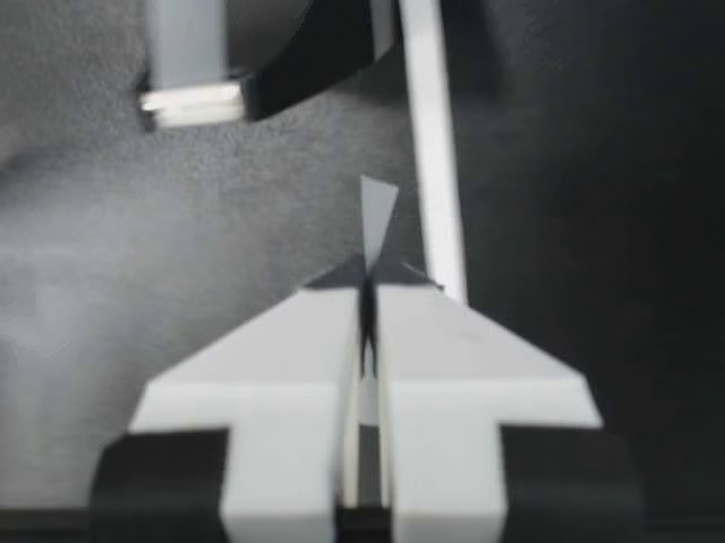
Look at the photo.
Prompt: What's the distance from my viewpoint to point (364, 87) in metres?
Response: 0.208

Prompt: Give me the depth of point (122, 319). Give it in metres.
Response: 0.288

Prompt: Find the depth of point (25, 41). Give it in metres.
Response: 0.260

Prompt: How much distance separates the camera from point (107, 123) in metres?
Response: 0.258

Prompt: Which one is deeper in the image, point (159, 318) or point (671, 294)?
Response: point (159, 318)

